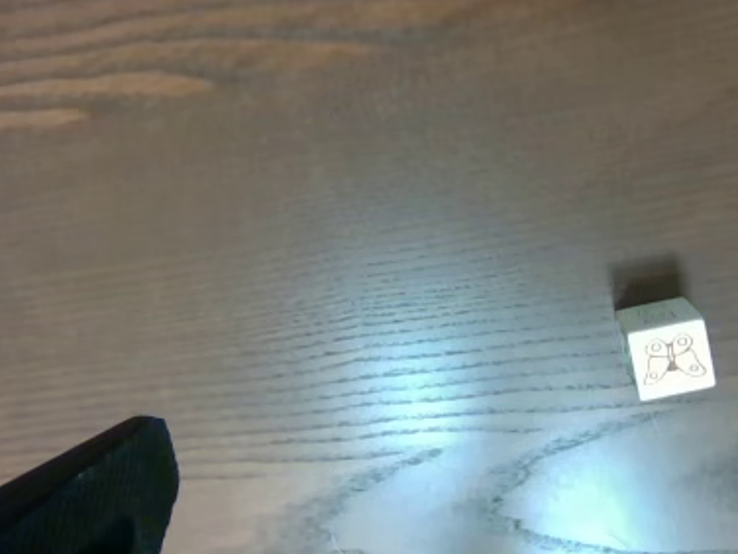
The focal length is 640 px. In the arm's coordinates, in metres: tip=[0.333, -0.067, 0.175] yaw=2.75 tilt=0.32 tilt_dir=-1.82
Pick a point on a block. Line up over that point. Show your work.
Block: at (662, 325)
Spot straight below the gripper: (478, 246)
Gap right in the image ≈ 0.071 m
Gap up in the image ≈ -0.024 m
Image right, in the arm's axes = (cos(yaw), sin(yaw)) = (cos(2.75), sin(2.75)) = (-0.924, 0.382)
Image up, in the arm's axes = (-sin(yaw), cos(yaw)) = (-0.382, -0.924)
Move = gap right × image right + gap up × image up = 0.071 × (-0.924, 0.382) + (-0.024) × (-0.382, -0.924) = (-0.056, 0.049) m
Target = tip + move = (0.333, -0.067) + (-0.056, 0.049) = (0.277, -0.018) m
Distance to move = √((-0.056)² + 0.049²) = 0.074 m
Lined up to begin with (within 0.02 m)? 0.074 ≥ 0.02, so no
